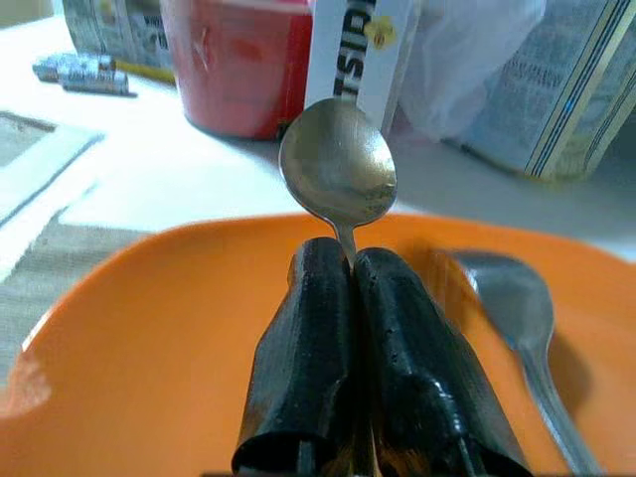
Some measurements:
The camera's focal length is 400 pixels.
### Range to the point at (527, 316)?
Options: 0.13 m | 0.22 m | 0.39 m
0.13 m

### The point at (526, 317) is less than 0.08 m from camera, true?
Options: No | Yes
No

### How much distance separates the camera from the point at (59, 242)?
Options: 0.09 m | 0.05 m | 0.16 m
0.16 m

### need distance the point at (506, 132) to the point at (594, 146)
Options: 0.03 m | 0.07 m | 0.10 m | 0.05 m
0.07 m

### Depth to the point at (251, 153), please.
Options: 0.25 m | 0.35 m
0.25 m

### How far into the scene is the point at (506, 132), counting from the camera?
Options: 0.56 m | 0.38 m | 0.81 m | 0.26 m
0.26 m

